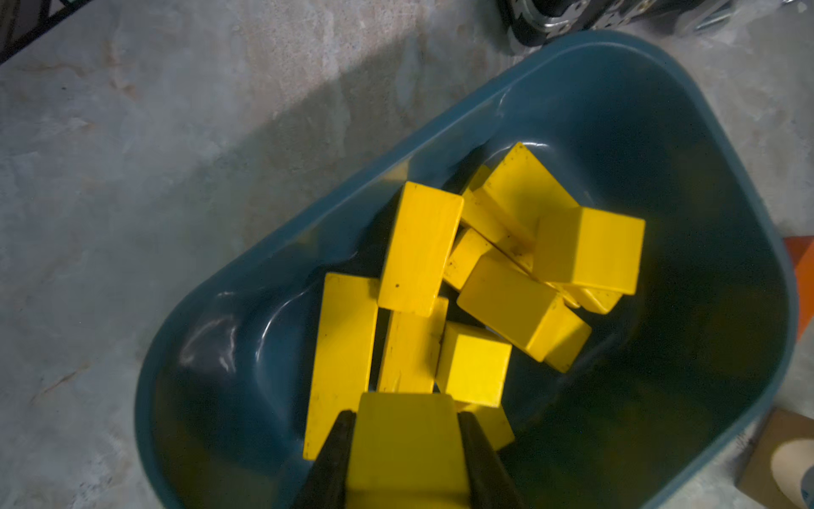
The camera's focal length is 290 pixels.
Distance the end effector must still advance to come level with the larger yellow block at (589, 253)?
About 4.5 cm

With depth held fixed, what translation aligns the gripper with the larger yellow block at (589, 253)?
7.9 cm to the right and 3.5 cm up

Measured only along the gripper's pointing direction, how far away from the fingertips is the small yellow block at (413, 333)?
About 5.5 cm

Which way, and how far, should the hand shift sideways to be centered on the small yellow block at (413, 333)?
0.6 cm to the right

